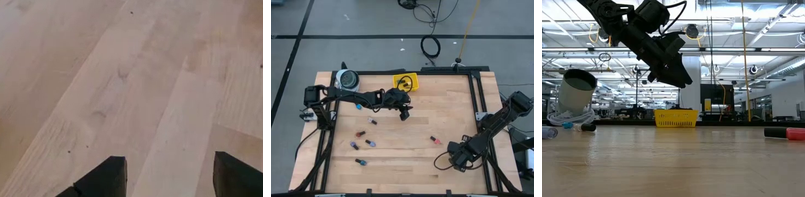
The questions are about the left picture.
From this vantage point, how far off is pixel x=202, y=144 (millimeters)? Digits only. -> 238
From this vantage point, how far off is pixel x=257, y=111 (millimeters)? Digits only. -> 261
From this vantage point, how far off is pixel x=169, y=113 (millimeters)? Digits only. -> 255
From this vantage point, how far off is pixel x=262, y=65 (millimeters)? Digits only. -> 296
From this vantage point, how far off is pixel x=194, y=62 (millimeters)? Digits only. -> 293
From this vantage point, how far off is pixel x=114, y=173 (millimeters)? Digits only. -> 81
